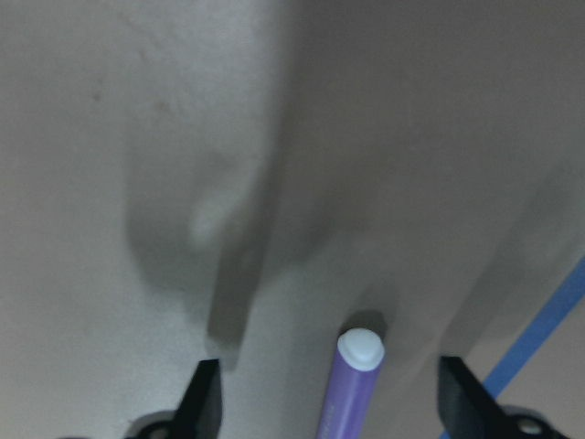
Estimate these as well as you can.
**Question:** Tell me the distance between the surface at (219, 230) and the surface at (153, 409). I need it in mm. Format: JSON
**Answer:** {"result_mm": 89}

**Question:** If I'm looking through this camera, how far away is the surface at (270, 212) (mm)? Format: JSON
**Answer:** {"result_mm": 118}

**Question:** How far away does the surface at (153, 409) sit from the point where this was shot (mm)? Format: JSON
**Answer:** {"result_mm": 164}

